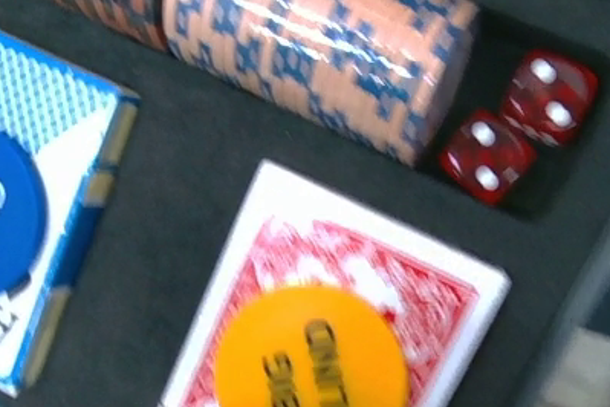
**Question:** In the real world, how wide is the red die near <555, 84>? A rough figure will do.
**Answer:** around 2 cm

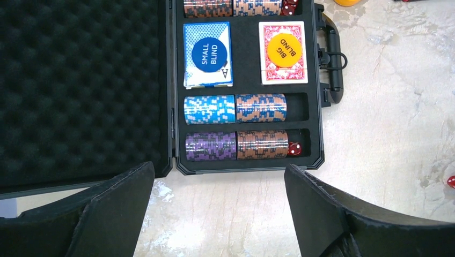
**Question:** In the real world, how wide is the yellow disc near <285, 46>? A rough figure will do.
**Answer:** around 5 cm

